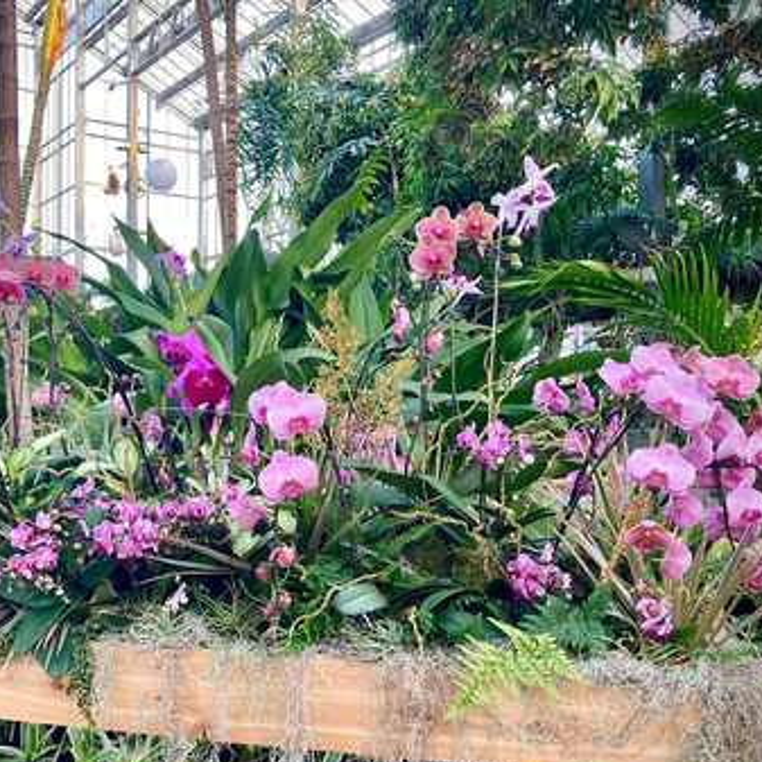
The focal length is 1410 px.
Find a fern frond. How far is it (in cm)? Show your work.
Position in the image: (507, 668)
Edge pixels: (455, 681), (566, 654)
Apparent size = √((566 - 455)² + (681 - 654)²) = 114 px
Physical size ≈ 15.5 cm
Distance from the camera = focal length · physical size / apparent size = 1410 · 15.5 / 114 = 191.7 cm
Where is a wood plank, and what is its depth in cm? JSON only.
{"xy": [245, 702], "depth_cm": 205.2}
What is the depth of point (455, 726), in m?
1.968
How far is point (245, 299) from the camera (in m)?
2.607
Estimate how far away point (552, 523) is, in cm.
217.6
